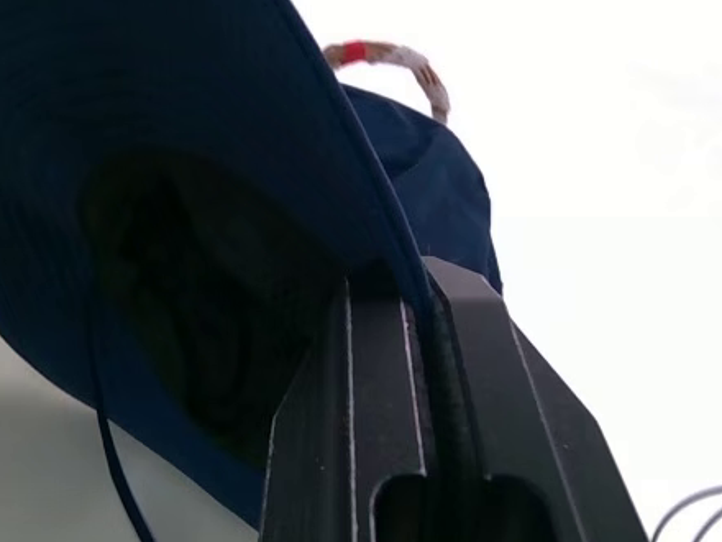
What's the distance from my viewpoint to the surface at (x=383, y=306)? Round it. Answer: It's 8 cm away.
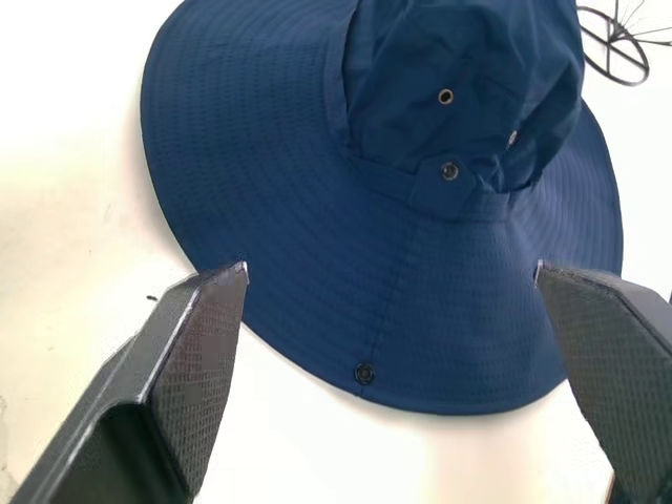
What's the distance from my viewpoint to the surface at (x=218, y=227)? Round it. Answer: It's 18 cm away.
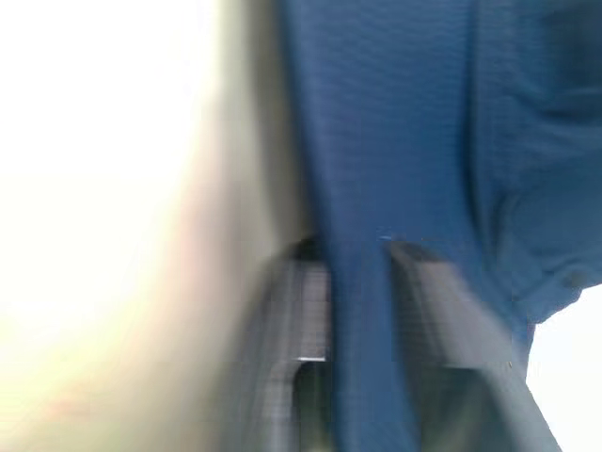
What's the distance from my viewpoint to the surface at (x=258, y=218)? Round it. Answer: It's 9 cm away.
